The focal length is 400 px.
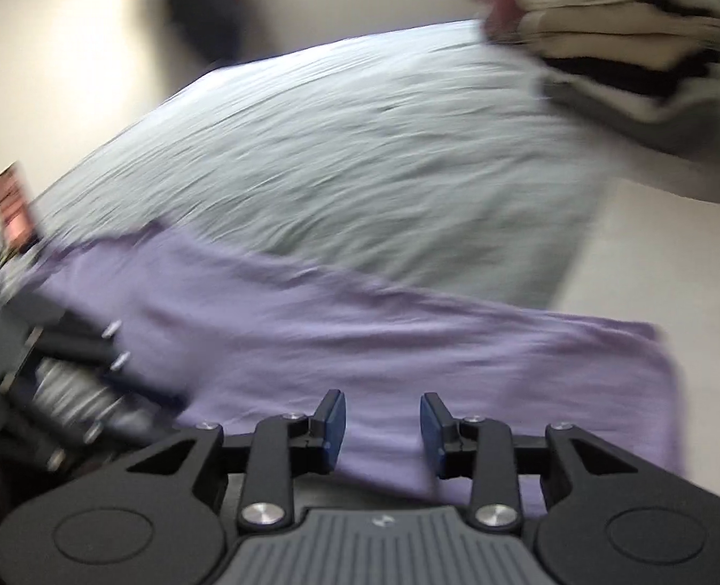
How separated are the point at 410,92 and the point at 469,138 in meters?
0.243

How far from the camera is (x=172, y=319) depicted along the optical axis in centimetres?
28.1

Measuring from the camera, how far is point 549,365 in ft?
0.538

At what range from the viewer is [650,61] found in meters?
0.239

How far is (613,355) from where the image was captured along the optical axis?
0.155 meters

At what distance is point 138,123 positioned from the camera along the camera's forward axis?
4.728 ft

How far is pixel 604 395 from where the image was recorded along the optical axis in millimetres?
143

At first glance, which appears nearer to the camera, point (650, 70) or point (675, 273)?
point (675, 273)

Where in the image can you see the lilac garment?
(377, 344)

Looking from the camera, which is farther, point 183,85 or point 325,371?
point 183,85

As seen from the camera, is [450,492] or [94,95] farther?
[94,95]

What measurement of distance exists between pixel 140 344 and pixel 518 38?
0.923m

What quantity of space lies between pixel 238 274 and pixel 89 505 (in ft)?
0.842

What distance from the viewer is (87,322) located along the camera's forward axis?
0.218 metres

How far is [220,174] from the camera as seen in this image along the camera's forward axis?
51.2cm

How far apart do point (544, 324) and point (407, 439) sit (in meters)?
0.089

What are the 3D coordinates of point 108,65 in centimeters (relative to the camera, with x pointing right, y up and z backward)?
(-156.5, 140.3, -178.8)

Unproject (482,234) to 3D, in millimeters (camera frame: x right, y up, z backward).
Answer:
(83, 40, -262)
